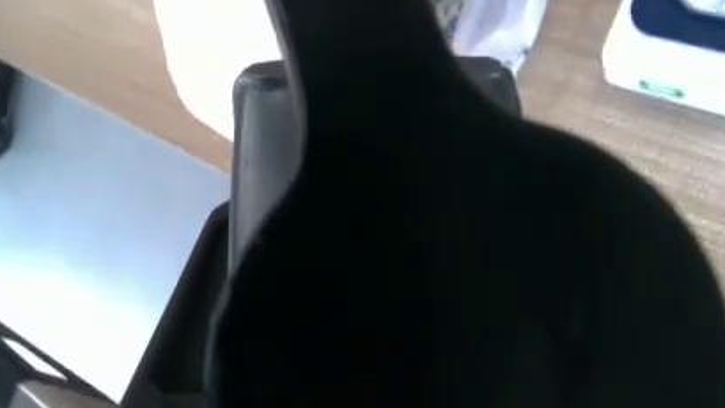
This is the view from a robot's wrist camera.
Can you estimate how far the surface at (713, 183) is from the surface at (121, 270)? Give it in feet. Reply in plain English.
The surface at (121, 270) and the surface at (713, 183) are 4.8 ft apart.
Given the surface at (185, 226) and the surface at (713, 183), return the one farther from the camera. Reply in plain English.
Between the surface at (185, 226) and the surface at (713, 183), the one lying at greater depth is the surface at (185, 226).
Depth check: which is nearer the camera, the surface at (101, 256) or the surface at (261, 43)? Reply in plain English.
Of the surface at (261, 43) and the surface at (101, 256), the one nearer the lens is the surface at (261, 43).
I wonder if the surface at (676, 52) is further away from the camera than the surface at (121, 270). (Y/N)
N.
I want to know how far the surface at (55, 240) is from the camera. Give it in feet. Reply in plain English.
The depth of the surface at (55, 240) is 5.3 ft.
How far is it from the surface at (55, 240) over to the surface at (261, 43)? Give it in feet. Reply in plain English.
The distance of the surface at (55, 240) from the surface at (261, 43) is about 5.2 ft.
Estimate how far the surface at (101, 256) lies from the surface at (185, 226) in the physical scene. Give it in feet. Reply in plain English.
distance from the surface at (185, 226) to the surface at (101, 256) is roughly 1.1 ft
